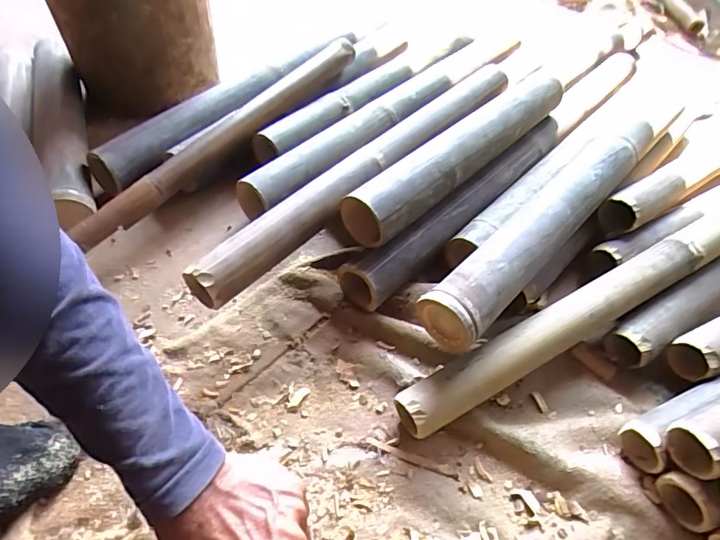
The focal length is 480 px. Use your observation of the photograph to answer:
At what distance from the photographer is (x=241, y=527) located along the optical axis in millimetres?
312

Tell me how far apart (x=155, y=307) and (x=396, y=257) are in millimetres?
324

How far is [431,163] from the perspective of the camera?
2.096 feet

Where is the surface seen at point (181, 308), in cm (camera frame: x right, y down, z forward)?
(-23.6, 5.1, 63.5)

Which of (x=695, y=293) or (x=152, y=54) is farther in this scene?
(x=152, y=54)

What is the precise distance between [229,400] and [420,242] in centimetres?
31.1

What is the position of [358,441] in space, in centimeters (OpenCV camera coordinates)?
(-0.1, 19.0, 53.2)

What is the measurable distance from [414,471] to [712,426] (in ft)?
0.958

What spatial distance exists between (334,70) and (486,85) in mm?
277

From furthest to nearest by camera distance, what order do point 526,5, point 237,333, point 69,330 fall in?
point 526,5 > point 237,333 > point 69,330

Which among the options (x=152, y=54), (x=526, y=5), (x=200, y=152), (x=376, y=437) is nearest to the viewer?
(x=376, y=437)

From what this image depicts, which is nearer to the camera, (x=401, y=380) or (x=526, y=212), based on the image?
(x=401, y=380)

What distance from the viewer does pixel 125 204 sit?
2.125 feet

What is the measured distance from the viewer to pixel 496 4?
110.1 cm

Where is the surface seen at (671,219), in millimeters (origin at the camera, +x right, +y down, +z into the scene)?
(455, -74, 702)

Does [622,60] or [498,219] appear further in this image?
[622,60]

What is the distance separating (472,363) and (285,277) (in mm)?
278

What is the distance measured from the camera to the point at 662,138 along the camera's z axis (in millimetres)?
798

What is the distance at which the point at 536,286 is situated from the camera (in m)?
0.616

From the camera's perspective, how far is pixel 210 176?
0.746 metres

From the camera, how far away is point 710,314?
0.605 metres

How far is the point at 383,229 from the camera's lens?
591mm

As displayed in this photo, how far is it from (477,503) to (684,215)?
1.699 ft
